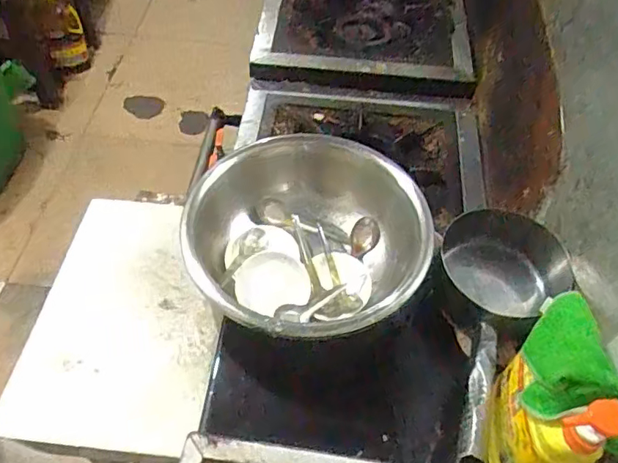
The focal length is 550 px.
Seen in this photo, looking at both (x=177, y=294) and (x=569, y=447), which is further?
(x=177, y=294)

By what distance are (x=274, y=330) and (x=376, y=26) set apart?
1.377 metres

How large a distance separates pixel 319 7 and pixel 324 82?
0.342 m

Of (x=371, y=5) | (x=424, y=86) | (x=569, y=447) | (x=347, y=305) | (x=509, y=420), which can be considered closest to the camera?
(x=569, y=447)

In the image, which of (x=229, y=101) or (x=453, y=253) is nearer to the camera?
(x=453, y=253)

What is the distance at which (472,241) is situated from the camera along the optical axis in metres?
0.905

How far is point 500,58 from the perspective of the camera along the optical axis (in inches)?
56.36

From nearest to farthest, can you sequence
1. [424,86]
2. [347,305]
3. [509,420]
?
[509,420]
[347,305]
[424,86]

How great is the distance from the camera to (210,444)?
0.572 metres

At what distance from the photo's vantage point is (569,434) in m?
0.518

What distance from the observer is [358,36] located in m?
1.816

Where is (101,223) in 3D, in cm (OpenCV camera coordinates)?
(-37.5, -1.5, 99.6)

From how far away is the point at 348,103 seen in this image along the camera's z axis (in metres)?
1.527

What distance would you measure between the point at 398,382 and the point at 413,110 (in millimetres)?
880

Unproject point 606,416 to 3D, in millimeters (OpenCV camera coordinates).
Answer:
(261, 163, 484)

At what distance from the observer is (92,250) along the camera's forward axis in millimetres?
1021

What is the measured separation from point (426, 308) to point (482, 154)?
0.758 metres

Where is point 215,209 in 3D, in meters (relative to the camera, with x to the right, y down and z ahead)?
(-0.161, -0.038, 0.945)

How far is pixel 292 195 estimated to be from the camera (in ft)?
3.037

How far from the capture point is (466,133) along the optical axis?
4.863 ft

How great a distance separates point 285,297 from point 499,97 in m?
0.948

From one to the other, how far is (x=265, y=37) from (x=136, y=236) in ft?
2.953

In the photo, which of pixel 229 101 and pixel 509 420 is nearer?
pixel 509 420
